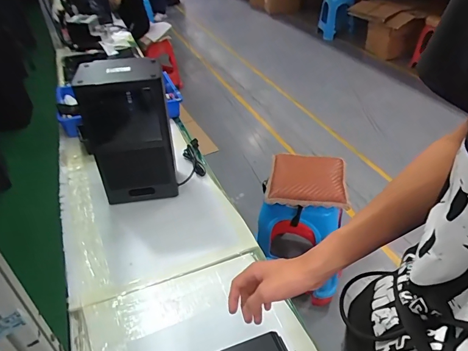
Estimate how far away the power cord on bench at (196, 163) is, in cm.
112.7
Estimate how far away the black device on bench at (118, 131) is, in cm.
92.6
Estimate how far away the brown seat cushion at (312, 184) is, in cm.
138.8
